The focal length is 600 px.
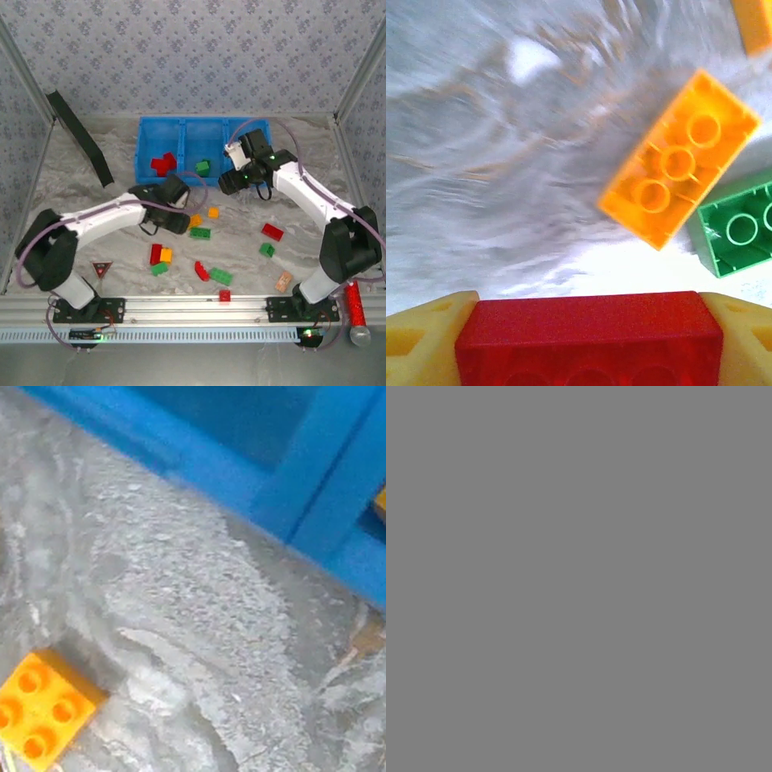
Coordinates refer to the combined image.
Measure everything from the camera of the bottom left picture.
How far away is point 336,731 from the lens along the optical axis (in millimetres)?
222

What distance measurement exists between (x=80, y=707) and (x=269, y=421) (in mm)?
126

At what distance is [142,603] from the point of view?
0.761ft

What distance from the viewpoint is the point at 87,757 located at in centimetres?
23.3

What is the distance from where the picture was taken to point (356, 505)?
0.146m

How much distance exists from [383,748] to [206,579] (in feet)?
0.299

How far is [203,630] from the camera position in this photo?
0.751ft

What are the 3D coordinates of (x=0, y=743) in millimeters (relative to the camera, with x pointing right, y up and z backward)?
(-74, -64, -237)

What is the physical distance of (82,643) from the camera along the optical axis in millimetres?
234

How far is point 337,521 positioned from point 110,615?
0.110 m

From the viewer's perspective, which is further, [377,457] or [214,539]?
[214,539]

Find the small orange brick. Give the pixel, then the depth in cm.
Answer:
(42, 708), 21.6 cm

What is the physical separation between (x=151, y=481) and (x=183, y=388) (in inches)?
1.50

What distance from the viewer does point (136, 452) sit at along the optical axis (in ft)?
0.630

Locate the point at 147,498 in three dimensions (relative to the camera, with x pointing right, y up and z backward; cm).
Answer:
(-1.8, 3.2, -23.3)

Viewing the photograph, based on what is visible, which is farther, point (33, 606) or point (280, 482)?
point (33, 606)

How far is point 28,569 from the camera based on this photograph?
23.8 centimetres
